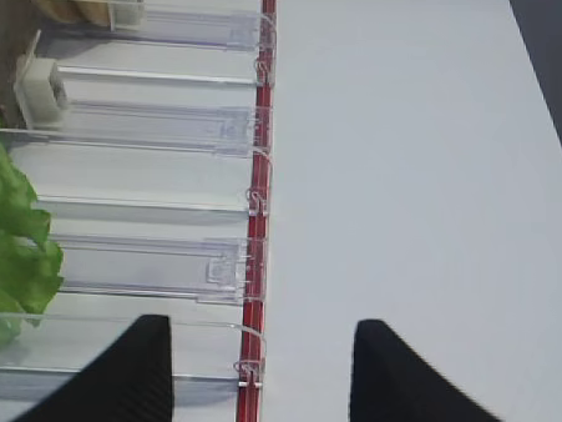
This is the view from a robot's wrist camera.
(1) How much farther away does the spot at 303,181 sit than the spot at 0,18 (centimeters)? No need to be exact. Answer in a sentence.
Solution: How much farther the spot at 303,181 is than the spot at 0,18 from the camera: 6 cm.
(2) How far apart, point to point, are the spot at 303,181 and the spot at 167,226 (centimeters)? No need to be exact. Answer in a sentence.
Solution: Between the spot at 303,181 and the spot at 167,226, the distance is 9 cm.
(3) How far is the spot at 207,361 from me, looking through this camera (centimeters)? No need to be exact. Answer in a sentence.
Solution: By my estimate, the spot at 207,361 is 30 cm from the camera.
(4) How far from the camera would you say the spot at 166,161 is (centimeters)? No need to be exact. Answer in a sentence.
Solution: The spot at 166,161 lies at roughly 38 cm from the camera.
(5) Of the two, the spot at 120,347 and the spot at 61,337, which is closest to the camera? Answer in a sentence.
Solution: In the depth comparison of the spot at 120,347 and the spot at 61,337, the closer one is the spot at 120,347.
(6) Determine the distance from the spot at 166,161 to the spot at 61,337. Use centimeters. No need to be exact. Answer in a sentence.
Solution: Measured in 3D, the distance from the spot at 166,161 to the spot at 61,337 is 13 cm.
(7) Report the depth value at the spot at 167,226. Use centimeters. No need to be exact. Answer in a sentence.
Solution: The z-distance from the camera to the spot at 167,226 is 35 cm.
